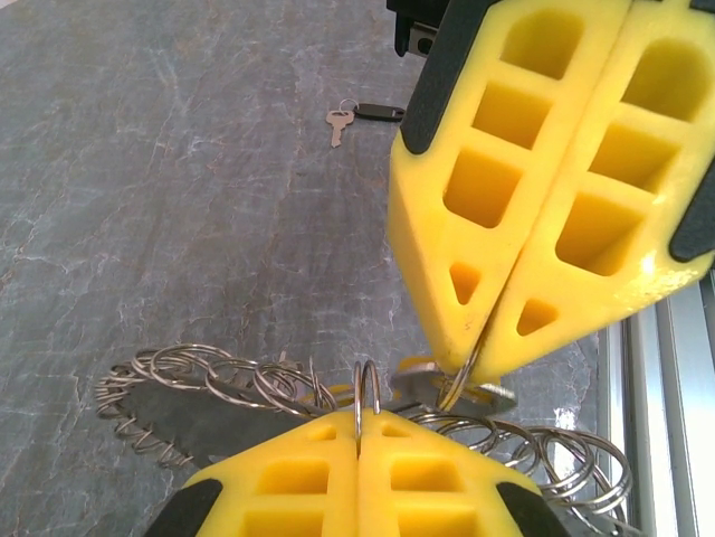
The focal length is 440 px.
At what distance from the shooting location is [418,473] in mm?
73

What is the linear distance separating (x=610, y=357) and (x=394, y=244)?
0.765 feet

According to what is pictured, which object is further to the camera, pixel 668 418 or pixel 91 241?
pixel 91 241

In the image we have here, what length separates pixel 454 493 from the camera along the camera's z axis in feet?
0.202

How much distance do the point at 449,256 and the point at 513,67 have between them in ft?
0.100

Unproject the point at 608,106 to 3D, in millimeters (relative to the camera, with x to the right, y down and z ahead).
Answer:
(38, -24, 65)

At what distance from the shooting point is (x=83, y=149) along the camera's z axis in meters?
0.373

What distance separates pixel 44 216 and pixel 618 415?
0.403m

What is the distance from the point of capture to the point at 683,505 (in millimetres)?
211

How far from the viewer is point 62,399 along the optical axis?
0.240 meters

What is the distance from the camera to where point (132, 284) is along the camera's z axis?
0.288 m

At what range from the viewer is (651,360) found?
25.9 centimetres

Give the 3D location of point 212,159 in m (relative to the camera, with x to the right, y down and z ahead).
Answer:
(-0.116, -0.092, 0.367)

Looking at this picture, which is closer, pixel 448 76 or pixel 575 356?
pixel 448 76

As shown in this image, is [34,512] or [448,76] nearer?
[448,76]

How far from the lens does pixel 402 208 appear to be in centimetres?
7.3

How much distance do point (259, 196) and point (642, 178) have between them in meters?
0.298
